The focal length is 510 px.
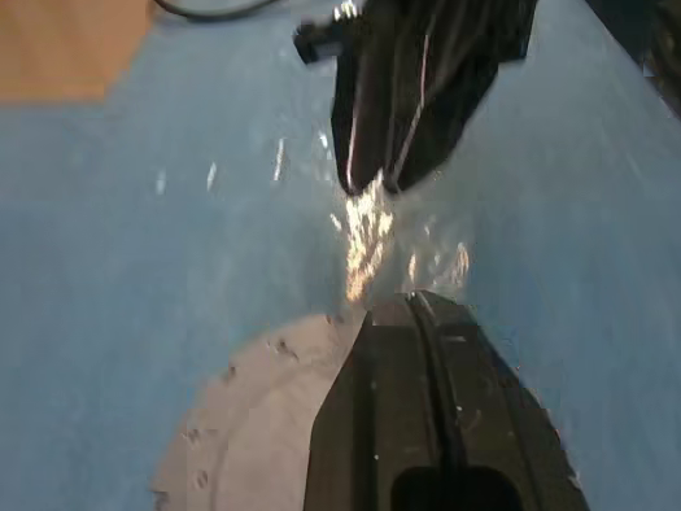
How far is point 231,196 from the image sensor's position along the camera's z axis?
260mm

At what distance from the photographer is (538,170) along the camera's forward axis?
0.264 meters

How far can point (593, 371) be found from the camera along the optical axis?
18.2 cm

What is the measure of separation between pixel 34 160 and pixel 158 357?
169 mm

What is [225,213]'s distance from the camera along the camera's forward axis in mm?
252

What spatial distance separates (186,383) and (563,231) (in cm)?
17.5

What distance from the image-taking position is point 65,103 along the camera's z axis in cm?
33.3

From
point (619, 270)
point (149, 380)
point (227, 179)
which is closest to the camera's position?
point (149, 380)

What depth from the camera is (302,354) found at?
0.125 metres

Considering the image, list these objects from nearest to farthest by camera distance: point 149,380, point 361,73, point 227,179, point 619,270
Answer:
point 361,73, point 149,380, point 619,270, point 227,179

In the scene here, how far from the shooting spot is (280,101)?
0.320 metres

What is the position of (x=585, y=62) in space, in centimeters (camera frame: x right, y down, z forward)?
(16.6, -13.1, 34.2)

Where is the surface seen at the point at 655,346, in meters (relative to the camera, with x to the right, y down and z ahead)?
(0.119, 0.035, 0.187)

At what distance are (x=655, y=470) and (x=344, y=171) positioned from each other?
140 mm

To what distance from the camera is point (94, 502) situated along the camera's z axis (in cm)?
16.1

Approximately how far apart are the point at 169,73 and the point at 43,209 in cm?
14.0

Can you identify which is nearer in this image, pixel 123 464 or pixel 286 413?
pixel 286 413

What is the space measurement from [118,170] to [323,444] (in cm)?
25.7

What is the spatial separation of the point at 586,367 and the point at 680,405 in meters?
0.032

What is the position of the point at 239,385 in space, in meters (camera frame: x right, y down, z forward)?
(-0.024, 0.031, 0.122)

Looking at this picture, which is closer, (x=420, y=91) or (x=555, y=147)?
(x=420, y=91)

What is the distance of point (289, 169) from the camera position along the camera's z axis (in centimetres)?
27.3
